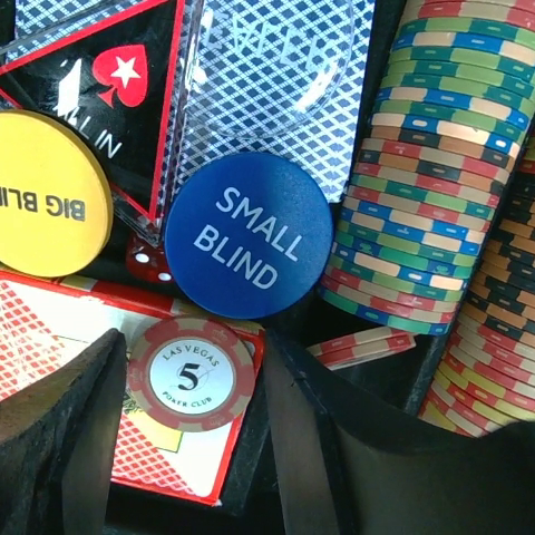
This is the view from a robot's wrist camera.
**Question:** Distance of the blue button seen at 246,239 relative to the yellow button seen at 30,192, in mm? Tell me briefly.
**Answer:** Best guess: 61 mm.

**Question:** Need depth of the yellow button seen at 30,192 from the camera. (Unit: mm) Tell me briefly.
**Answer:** 130 mm.

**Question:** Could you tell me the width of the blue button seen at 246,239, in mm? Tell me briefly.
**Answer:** Probably around 48 mm.

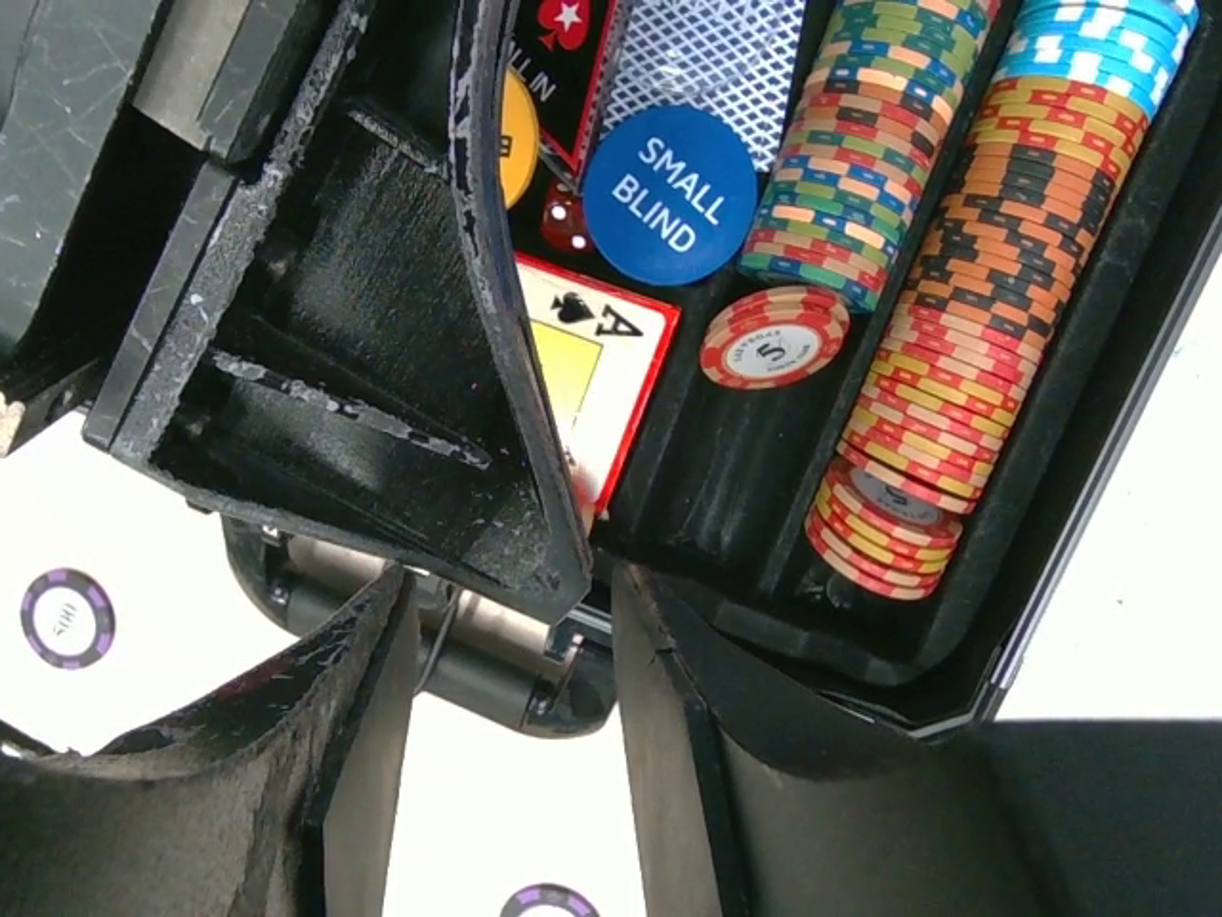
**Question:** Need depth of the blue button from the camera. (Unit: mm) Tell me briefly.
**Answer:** 229 mm.

